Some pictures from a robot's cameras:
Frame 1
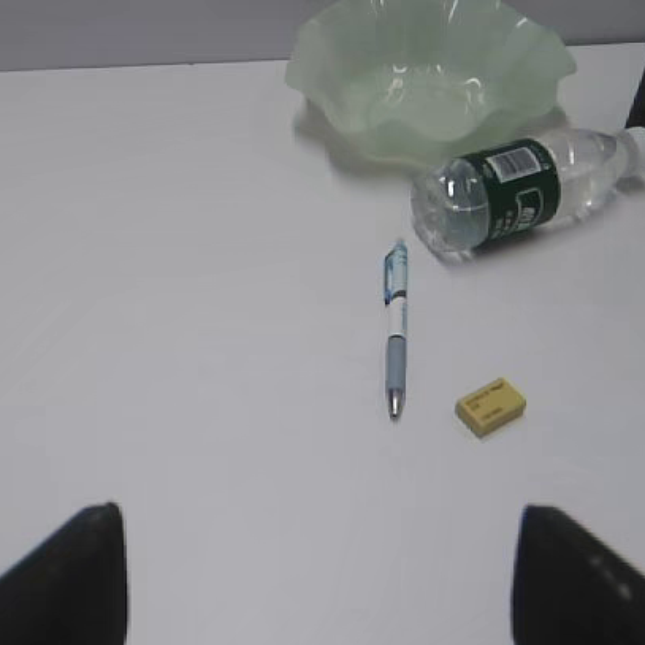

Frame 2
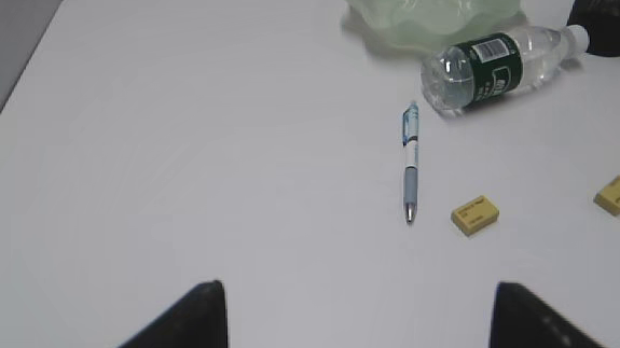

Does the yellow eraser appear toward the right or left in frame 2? right
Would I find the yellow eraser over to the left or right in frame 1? right
